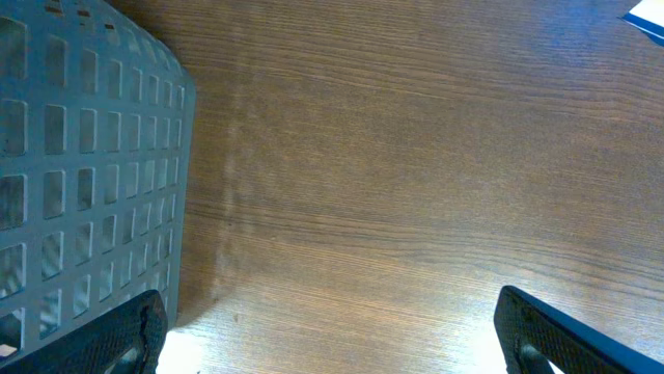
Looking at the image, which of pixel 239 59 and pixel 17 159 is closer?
pixel 17 159

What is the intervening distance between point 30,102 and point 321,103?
0.237 m

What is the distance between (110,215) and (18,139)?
0.087 metres

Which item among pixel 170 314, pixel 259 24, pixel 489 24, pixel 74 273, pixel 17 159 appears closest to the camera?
pixel 17 159

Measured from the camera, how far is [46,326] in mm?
195

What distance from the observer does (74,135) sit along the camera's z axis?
198 mm

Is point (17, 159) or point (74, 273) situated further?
point (74, 273)

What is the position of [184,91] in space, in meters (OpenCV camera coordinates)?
(-0.149, -0.096, 0.334)

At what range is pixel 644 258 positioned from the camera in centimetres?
32.9

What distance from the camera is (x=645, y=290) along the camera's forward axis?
33.2 centimetres

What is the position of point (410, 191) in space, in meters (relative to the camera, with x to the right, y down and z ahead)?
(0.080, 0.004, 0.352)

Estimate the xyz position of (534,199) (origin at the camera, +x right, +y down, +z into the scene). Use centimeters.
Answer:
(20.2, 1.2, 33.6)

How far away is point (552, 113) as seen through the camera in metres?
0.326

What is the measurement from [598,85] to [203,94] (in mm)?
398

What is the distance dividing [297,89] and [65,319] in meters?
0.270

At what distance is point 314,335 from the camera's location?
1.262 ft

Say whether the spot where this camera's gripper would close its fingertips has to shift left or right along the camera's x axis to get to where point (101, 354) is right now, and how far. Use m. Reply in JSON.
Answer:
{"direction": "left", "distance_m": 0.048}

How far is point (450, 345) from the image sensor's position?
0.365 metres

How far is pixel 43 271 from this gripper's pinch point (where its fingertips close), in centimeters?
19.0

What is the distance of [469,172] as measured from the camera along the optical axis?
34.2 centimetres

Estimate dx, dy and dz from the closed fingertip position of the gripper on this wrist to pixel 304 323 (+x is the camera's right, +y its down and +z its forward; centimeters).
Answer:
(-3.3, 12.1, 29.0)

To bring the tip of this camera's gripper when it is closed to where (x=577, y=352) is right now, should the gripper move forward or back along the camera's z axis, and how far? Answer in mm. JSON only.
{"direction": "back", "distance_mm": 30}

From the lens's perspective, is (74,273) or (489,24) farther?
(489,24)

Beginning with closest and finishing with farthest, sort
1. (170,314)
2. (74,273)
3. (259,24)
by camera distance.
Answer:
(74,273)
(259,24)
(170,314)

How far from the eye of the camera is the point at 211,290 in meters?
0.396

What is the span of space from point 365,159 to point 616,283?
28.1cm

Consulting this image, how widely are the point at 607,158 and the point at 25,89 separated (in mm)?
448
